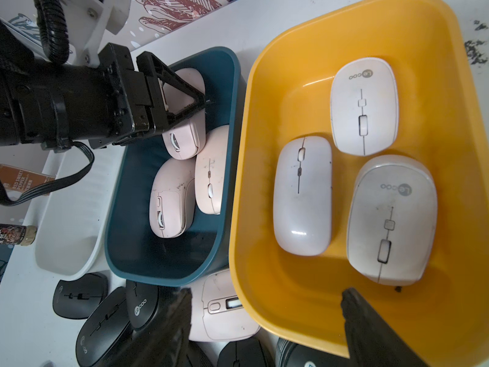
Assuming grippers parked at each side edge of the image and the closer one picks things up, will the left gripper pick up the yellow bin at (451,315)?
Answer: no
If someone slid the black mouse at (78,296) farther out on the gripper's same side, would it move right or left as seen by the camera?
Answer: left
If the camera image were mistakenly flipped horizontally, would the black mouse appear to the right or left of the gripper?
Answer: right
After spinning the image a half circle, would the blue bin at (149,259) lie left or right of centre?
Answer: right
